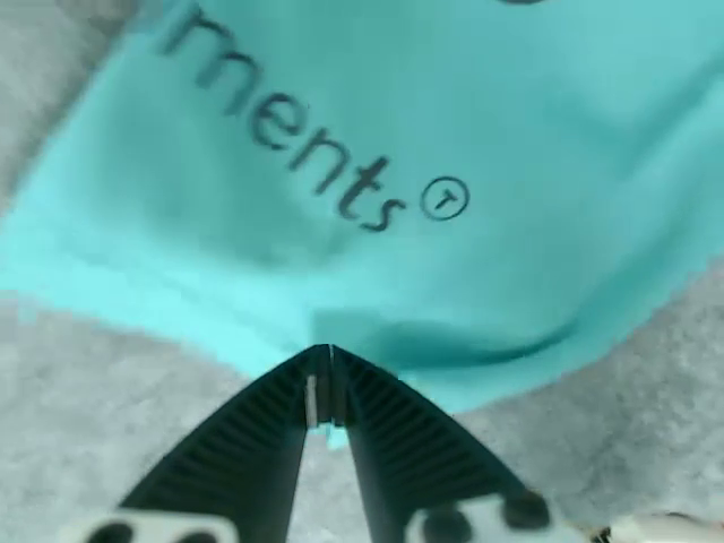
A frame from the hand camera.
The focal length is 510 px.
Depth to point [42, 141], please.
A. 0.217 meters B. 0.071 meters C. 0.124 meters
C
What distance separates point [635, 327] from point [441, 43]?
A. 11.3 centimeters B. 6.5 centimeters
A
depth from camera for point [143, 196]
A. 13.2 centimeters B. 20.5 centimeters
A
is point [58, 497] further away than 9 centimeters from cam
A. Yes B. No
A
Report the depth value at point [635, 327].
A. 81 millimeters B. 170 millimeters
B
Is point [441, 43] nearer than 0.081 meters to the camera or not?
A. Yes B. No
B
